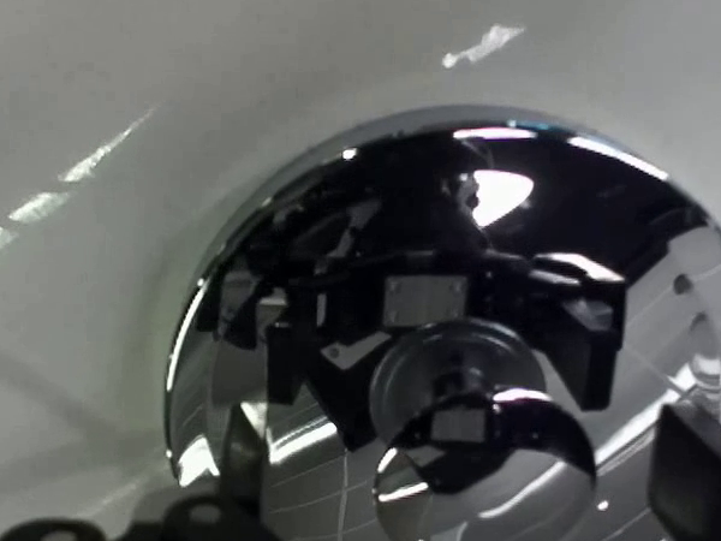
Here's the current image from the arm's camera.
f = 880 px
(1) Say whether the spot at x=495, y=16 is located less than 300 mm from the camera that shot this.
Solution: Yes
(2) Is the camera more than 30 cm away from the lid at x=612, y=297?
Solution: No
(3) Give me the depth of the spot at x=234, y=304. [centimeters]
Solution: 18.0 cm
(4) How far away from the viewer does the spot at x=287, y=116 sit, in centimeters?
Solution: 17.9 cm
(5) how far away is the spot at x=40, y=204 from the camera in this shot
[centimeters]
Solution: 18.2 cm
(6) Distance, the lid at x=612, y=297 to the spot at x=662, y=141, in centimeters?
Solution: 3.3 cm
